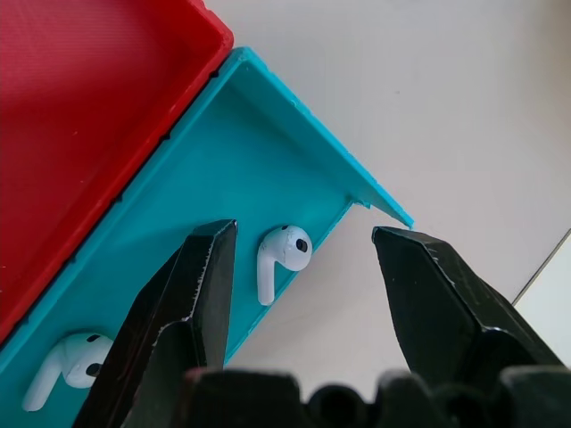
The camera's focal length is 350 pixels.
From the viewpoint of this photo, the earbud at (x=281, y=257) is 11.5 centimetres away.
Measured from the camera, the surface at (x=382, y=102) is 12.5 centimetres away.
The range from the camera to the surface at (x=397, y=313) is 9.0 centimetres.
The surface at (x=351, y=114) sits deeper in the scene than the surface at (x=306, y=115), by 3.9 centimetres.
